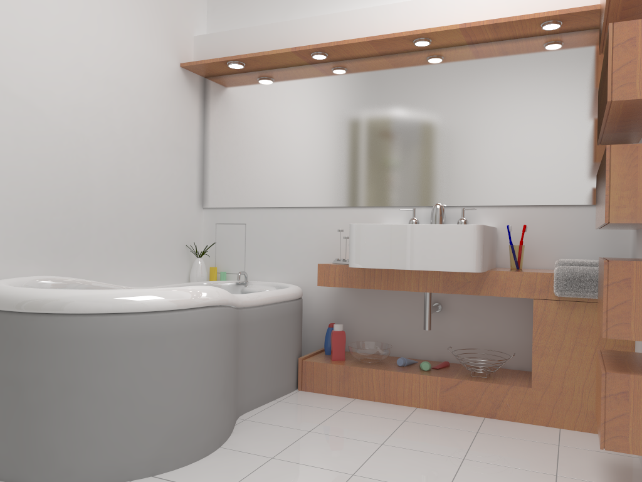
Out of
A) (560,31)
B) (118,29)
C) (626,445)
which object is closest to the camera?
(626,445)

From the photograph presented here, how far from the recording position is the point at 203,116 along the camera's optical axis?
3.78 m

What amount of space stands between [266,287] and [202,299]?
135cm

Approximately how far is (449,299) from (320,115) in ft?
4.44

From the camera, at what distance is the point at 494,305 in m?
3.01

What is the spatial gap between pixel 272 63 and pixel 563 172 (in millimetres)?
1819

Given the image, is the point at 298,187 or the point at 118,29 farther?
the point at 298,187

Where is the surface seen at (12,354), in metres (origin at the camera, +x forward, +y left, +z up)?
(1.88, 1.04, -0.38)

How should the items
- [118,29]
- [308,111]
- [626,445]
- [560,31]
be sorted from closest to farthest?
[626,445], [560,31], [118,29], [308,111]

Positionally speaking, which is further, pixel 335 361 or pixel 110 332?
pixel 335 361

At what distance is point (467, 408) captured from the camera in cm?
271

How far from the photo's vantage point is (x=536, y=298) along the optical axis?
8.47 feet

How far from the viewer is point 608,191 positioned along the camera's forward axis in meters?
1.74

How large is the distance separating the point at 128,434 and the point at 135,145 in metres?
1.82

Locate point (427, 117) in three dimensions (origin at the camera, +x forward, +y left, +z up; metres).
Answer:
(3.15, -0.60, 0.70)

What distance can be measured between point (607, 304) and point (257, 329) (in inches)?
62.8

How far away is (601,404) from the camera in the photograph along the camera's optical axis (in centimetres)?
175

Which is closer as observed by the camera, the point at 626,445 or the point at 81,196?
the point at 626,445

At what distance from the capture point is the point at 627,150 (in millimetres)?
1720

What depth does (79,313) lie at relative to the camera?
73.3 inches

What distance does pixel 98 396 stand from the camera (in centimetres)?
187

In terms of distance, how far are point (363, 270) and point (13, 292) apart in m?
1.64

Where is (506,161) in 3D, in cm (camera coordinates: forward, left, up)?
(297, -99, 42)
